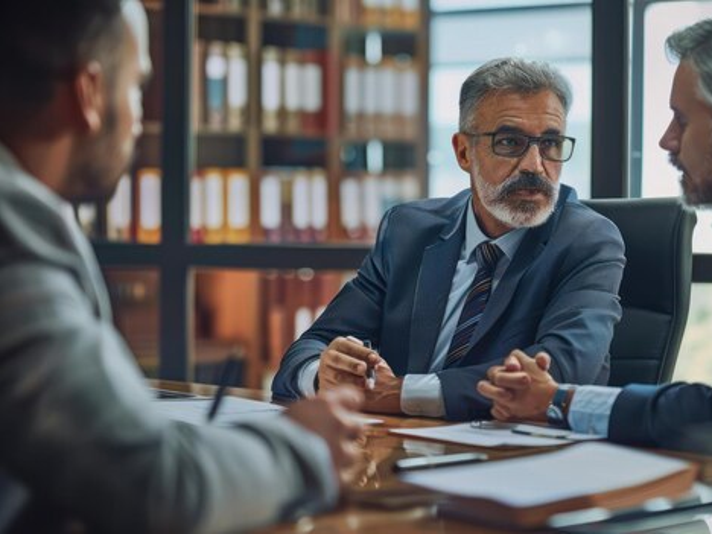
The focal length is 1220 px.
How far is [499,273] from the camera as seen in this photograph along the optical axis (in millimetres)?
2716

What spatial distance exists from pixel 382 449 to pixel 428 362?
35.8 inches

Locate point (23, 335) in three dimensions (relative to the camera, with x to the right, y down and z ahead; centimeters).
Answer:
(-27, 6, 101)

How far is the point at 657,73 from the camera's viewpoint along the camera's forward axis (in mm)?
3888

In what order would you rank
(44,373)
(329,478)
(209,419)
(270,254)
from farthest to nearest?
(270,254)
(209,419)
(329,478)
(44,373)

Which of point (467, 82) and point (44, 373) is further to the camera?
point (467, 82)

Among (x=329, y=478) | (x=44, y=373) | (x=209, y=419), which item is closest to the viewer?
(x=44, y=373)

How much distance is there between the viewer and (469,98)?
116 inches

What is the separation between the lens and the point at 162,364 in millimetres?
4978

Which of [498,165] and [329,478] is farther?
[498,165]

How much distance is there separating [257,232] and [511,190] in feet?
8.75

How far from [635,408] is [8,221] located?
1126 millimetres

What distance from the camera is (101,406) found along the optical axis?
3.37ft

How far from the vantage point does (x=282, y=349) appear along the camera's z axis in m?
5.94

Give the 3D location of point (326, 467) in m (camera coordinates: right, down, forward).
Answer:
(-0.03, 0.20, 1.18)

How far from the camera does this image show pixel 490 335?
262cm

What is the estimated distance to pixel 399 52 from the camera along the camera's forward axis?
591 centimetres

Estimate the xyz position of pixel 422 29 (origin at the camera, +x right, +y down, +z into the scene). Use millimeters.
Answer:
(320, -1148, 5879)

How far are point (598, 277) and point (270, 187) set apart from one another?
2995mm

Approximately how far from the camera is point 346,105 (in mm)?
5580

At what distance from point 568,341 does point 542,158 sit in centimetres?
57

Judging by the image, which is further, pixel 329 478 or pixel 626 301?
pixel 626 301

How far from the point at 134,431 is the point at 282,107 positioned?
4.56 m
